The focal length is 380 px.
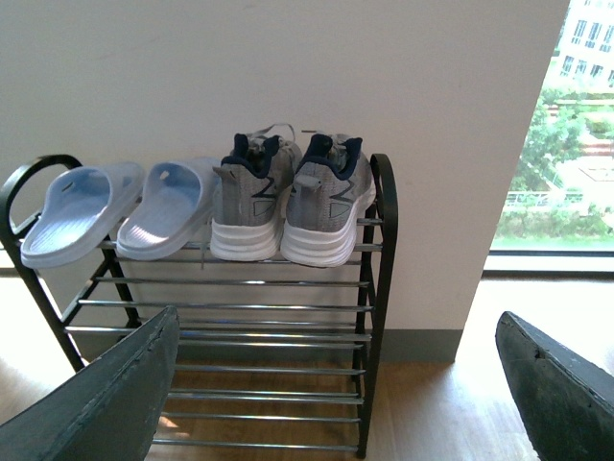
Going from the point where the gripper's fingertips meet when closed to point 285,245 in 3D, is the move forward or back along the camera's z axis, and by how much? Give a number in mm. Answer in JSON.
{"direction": "forward", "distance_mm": 312}

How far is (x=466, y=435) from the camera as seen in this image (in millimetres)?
740

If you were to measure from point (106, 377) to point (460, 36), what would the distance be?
55.1 centimetres

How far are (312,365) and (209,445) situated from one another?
0.28 m

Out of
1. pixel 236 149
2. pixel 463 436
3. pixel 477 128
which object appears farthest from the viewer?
pixel 463 436

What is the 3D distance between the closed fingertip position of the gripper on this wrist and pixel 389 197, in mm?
299

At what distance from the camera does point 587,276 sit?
113.5cm

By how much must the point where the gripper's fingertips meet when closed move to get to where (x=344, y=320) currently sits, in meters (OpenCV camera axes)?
(0.074, 0.163, 0.735)

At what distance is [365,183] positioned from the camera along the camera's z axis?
410mm

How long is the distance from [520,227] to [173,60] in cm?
104.1

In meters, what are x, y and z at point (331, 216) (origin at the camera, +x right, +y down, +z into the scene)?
(0.024, -0.019, 0.386)

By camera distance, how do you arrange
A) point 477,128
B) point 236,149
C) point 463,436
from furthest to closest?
point 463,436 → point 477,128 → point 236,149

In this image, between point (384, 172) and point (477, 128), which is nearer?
point (384, 172)

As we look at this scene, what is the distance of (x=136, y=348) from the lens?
0.08 metres

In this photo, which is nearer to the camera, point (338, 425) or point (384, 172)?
point (384, 172)

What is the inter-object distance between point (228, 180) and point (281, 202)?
71mm

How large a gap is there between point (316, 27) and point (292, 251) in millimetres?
290

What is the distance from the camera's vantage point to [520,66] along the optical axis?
0.50 m

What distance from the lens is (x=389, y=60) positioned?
0.50m

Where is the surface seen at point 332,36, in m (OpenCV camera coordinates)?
(0.032, -0.253, 0.486)

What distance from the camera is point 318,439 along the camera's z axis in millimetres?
737

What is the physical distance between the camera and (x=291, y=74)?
51.2 cm

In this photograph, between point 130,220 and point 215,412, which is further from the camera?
point 215,412

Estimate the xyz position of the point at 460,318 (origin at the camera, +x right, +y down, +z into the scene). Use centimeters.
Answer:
(32.3, 17.6, 80.4)

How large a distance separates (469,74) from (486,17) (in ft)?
0.22

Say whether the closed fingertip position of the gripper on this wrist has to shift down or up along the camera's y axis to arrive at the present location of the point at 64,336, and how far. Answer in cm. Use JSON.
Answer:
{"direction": "down", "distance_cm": 12.5}

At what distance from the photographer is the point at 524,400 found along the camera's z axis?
8.8 cm
